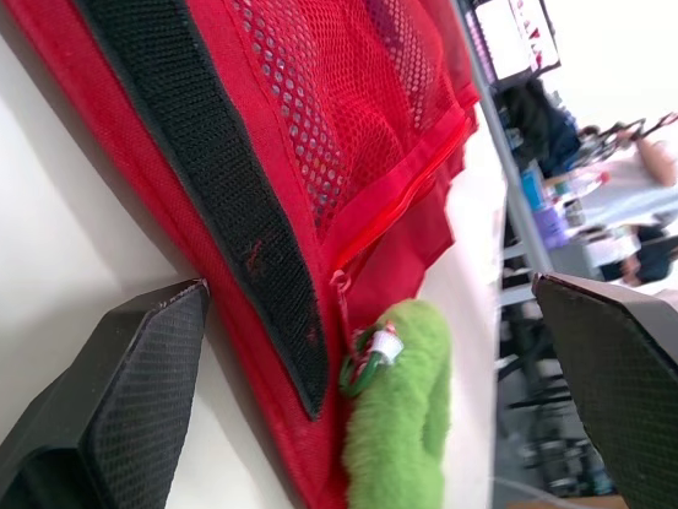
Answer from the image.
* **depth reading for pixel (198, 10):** 10.0 centimetres
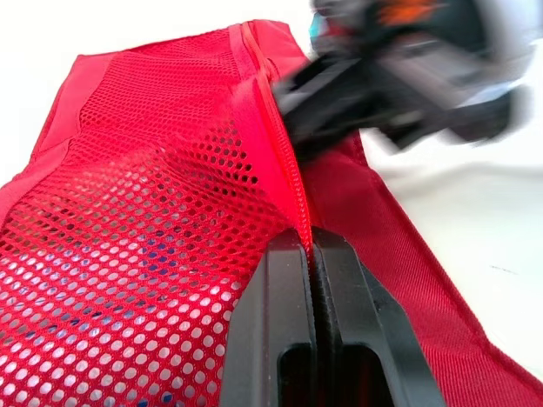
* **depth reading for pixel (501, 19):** 8.7 centimetres
